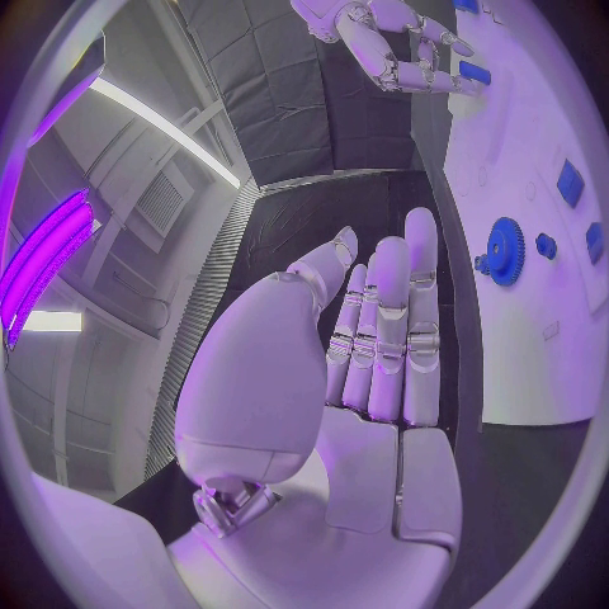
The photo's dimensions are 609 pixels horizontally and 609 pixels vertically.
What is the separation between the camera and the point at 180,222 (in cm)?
163.0

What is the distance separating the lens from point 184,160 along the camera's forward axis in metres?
1.485

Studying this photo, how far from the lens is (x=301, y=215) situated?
1127mm

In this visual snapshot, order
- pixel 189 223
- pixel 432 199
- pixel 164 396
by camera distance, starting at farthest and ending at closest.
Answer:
pixel 189 223 > pixel 164 396 > pixel 432 199

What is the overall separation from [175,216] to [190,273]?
70.0 centimetres

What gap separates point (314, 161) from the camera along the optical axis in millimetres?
1112

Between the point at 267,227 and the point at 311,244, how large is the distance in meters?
0.452

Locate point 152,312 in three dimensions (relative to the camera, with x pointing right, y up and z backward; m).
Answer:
(-1.592, -0.058, -1.363)

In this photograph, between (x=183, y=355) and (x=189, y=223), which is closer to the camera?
(x=183, y=355)

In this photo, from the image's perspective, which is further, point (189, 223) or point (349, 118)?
point (189, 223)

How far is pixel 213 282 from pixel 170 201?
1.130m

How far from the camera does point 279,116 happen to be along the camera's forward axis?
2.895 ft

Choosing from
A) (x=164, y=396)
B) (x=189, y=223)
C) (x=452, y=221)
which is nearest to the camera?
(x=452, y=221)

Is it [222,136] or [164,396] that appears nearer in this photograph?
[164,396]

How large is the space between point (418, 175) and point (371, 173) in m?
0.322

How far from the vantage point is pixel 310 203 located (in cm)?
113.5

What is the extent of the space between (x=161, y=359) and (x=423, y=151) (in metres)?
1.938

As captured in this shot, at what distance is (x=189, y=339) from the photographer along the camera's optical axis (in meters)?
1.161

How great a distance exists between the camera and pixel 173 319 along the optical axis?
4.266 ft

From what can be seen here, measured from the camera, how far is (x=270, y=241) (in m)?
1.157

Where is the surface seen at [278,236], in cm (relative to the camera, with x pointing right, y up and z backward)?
(-19.9, 38.0, -114.3)

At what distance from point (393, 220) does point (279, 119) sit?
912mm

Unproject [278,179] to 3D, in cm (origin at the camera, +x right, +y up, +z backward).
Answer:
(-24.4, 85.3, -130.5)
